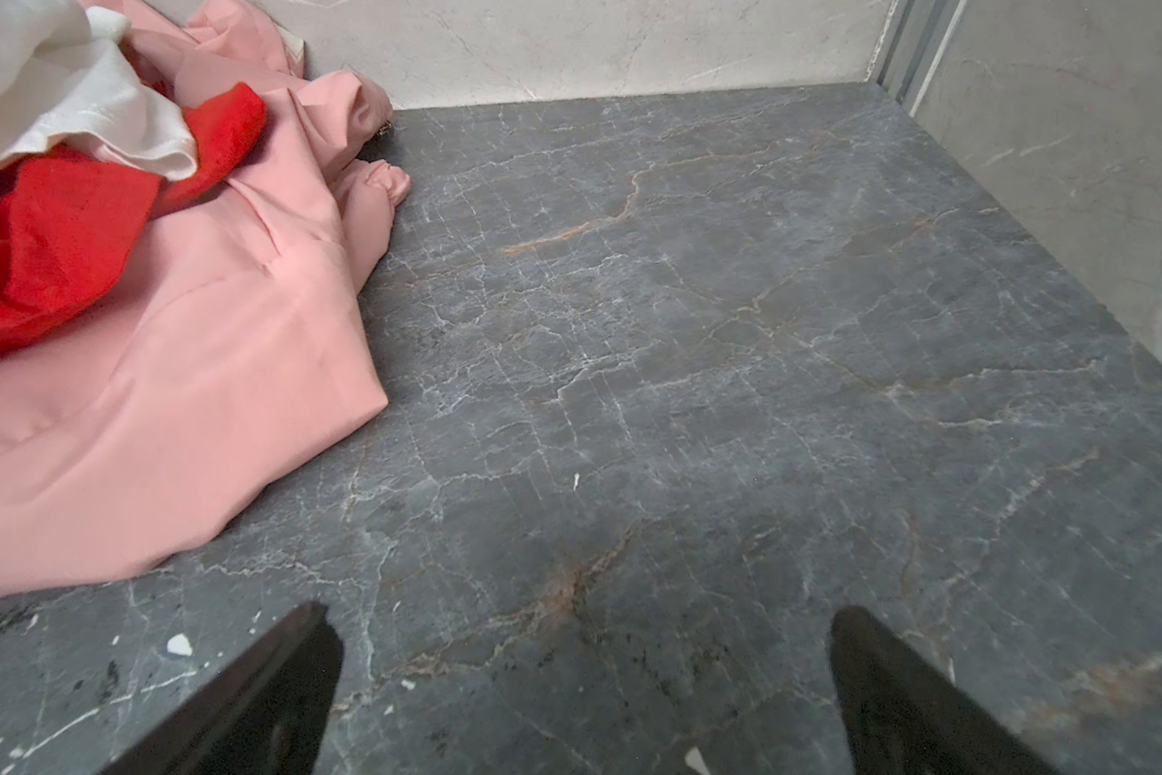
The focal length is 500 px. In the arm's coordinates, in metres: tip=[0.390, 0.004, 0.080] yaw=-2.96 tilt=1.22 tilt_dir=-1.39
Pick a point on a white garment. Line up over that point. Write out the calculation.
White garment: pixel (14, 78)
Spot straight below the gripper: (582, 704)
Offset right in the picture ≈ -0.225 m
Offset up in the picture ≈ 0.186 m
Picture right, in the arm's axes = (cos(yaw), sin(yaw)) = (cos(-2.96), sin(-2.96)) = (-0.984, -0.181)
Picture up, in the arm's axes = (-sin(yaw), cos(yaw)) = (0.181, -0.984)
Move = offset right × picture right + offset up × picture up = -0.225 × (-0.984, -0.181) + 0.186 × (0.181, -0.984) = (0.255, -0.142) m
Goal = tip + move = (0.390, 0.004) + (0.255, -0.142) = (0.645, -0.138) m
Length of the move = √(0.255² + (-0.142)²) = 0.292 m
Already lined up (within 0.02 m)? 0.292 ≥ 0.02, so no
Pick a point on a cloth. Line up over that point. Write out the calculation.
Cloth: pixel (99, 448)
Spot straight below the gripper: (582, 704)
Offset right in the picture ≈ -0.152 m
Offset up in the picture ≈ 0.059 m
Picture right, in the arm's axes = (cos(yaw), sin(yaw)) = (cos(-2.96), sin(-2.96)) = (-0.984, -0.181)
Picture up, in the arm's axes = (-sin(yaw), cos(yaw)) = (0.181, -0.984)
Move = offset right × picture right + offset up × picture up = -0.152 × (-0.984, -0.181) + 0.059 × (0.181, -0.984) = (0.160, -0.031) m
Goal = tip + move = (0.390, 0.004) + (0.160, -0.031) = (0.550, -0.027) m
Length of the move = √(0.160² + (-0.031)²) = 0.163 m
Already lined up (within 0.02 m)? 0.163 ≥ 0.02, so no
